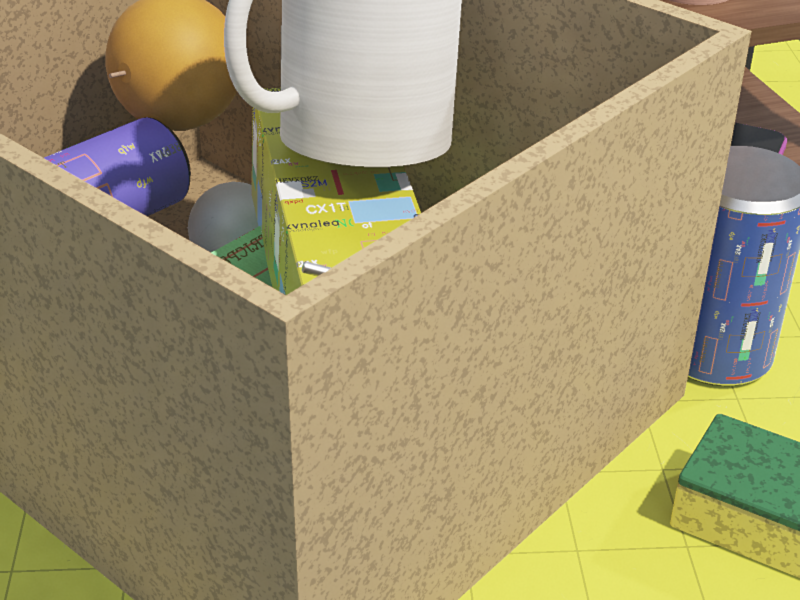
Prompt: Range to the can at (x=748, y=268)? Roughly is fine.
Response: about 697 mm

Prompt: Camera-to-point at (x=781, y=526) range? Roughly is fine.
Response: about 624 mm

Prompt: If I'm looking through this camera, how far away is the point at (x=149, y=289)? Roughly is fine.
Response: about 481 mm

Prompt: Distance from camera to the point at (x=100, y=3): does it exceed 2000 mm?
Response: nope

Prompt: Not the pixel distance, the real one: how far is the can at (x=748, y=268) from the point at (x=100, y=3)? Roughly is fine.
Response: about 419 mm

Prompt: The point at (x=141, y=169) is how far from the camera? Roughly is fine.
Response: about 745 mm

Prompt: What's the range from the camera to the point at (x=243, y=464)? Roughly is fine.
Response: about 491 mm

